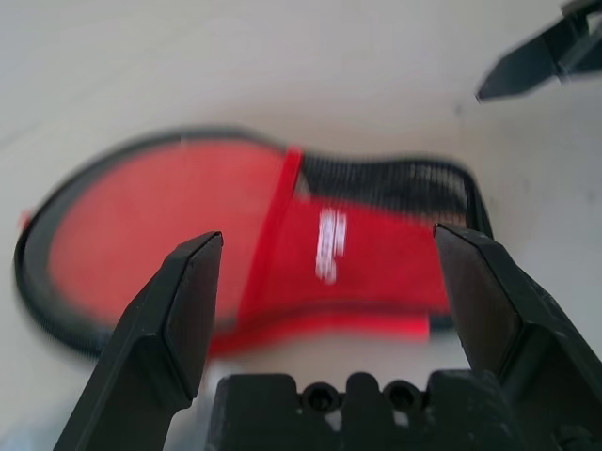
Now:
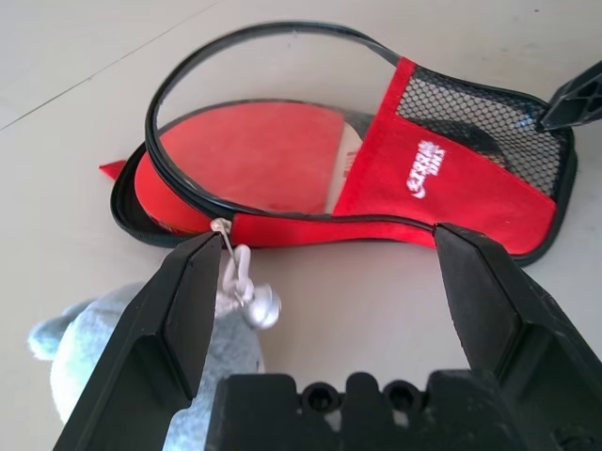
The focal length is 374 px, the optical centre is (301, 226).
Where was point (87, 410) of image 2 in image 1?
on the gripper
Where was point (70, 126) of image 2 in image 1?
out of view
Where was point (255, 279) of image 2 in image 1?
hidden
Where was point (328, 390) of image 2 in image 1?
on the gripper
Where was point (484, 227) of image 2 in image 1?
hidden
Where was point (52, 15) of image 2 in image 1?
out of view
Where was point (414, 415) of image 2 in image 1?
on the gripper
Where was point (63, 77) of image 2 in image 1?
out of view
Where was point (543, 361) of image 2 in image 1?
on the gripper
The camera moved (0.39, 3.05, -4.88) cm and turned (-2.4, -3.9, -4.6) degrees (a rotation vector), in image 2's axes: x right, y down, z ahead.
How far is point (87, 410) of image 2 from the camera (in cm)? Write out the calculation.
Match in image 1: it moves with the camera, so can't triangulate
Depth ≈ 6.2 cm
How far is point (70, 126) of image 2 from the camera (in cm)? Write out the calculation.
Match in image 1: out of view, so can't triangulate
Depth ≈ 36.0 cm
